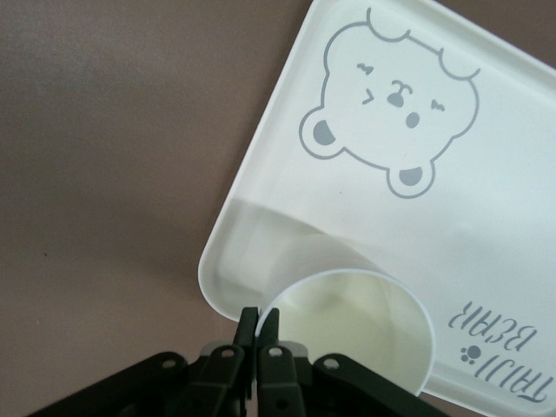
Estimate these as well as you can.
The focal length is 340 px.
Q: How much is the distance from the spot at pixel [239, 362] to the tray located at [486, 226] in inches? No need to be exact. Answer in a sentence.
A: They're about 8 inches apart.
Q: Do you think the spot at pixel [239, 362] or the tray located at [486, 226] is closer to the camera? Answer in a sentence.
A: The spot at pixel [239, 362] is nearer the lens.
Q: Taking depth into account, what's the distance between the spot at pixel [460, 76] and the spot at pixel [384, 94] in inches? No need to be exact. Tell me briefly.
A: About 2 inches, straight-line.
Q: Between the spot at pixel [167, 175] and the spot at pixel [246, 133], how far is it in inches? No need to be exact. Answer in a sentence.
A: I'd say 2 inches.
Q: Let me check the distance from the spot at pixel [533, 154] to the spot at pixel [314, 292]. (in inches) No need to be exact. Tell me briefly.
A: 7 inches or so.
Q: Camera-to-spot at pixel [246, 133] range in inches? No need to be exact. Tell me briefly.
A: 8 inches.
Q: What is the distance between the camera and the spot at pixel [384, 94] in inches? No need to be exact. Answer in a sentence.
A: It's roughly 8 inches from the lens.
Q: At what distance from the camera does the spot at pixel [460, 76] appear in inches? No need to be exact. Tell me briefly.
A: Close to 8 inches.
